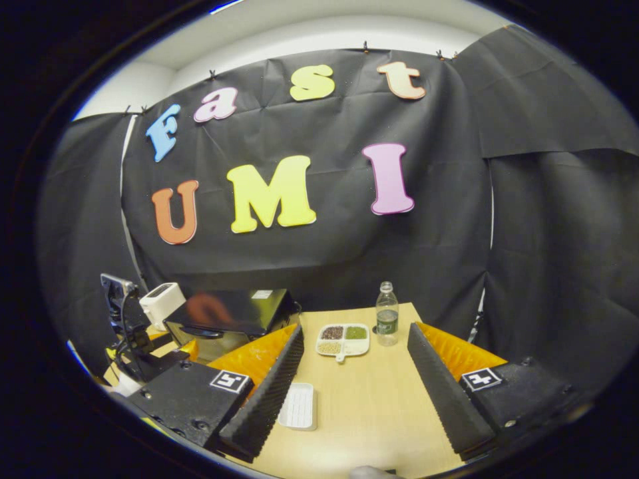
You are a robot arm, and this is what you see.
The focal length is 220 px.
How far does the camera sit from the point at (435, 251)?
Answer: It's 73.4 centimetres away.
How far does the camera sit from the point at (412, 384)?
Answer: It's 35.2 centimetres away.
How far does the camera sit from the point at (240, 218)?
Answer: It's 82.1 centimetres away.
